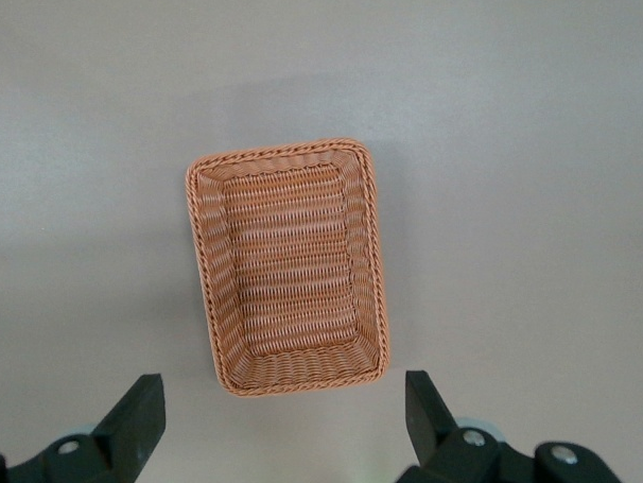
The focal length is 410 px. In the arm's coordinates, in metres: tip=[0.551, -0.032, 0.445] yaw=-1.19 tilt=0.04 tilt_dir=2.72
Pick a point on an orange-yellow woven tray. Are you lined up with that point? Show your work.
Orange-yellow woven tray: at (284, 223)
Spot straight below the gripper: (311, 227)
Offset right in the picture ~ -0.038 m
Offset up in the picture ~ 0.005 m
Picture right, in the arm's axes = (cos(yaw), sin(yaw)) = (cos(-1.19), sin(-1.19)) = (0.372, -0.928)
Picture up, in the arm's axes = (-sin(yaw), cos(yaw)) = (0.928, 0.372)
Move = offset right * picture right + offset up * picture up = -0.038 * (0.372, -0.928) + 0.005 * (0.928, 0.372) = (-0.009, 0.037) m
New position = tip + move = (0.551, -0.032) + (-0.009, 0.037) = (0.542, 0.005) m
Length of the move = sqrt((-0.009)**2 + 0.037**2) = 0.038 m
Lined up (within 0.02 m)? 0.038 >= 0.02, so no
